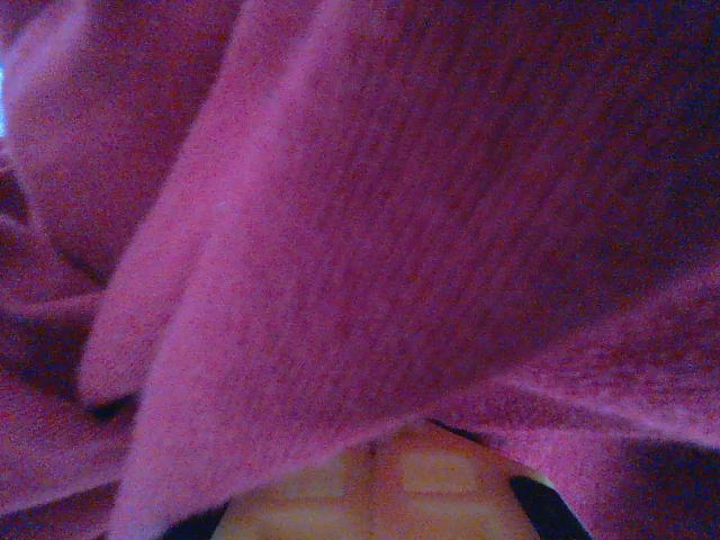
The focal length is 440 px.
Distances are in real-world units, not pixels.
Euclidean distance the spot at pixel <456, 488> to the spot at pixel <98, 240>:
4.4 inches
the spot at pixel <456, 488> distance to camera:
2.5 inches
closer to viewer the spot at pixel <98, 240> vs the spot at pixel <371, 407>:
the spot at pixel <371, 407>
